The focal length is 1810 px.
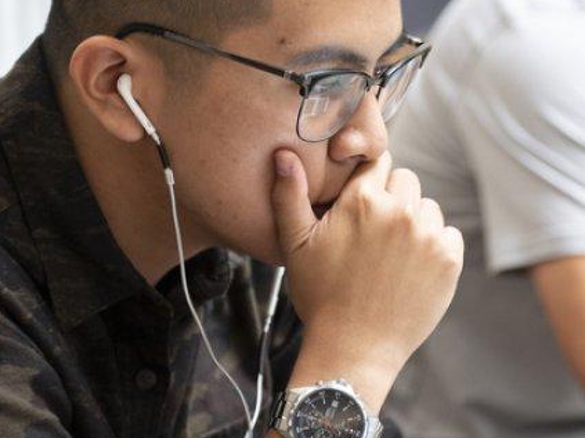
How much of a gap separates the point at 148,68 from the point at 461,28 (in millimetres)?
851

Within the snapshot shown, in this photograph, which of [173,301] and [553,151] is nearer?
[173,301]

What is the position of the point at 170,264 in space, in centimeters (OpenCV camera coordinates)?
(-8, 3, 123)

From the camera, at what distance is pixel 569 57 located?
1868mm

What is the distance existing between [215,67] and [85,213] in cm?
13

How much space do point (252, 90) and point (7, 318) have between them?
20 cm

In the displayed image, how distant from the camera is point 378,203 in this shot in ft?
3.94

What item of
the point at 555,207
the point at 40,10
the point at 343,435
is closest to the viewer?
the point at 343,435

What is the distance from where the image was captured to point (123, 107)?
115cm

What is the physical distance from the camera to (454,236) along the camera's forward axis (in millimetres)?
1225

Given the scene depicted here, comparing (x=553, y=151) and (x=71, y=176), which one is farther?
(x=553, y=151)

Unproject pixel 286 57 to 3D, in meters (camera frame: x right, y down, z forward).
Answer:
(0.00, -0.10, 1.12)

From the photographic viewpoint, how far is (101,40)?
1141mm

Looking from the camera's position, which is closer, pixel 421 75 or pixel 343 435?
pixel 343 435

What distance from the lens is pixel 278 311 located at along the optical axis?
54.5 inches

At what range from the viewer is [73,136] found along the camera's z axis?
1.19m

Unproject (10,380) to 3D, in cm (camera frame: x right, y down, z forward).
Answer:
(-16, 9, 106)

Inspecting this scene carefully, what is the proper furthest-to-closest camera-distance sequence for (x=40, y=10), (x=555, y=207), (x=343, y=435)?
(x=40, y=10), (x=555, y=207), (x=343, y=435)

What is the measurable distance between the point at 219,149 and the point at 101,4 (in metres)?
0.12

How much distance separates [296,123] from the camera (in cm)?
115

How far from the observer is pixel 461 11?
1.96m

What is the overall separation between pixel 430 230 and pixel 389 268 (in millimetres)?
44

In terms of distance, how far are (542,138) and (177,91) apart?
757mm
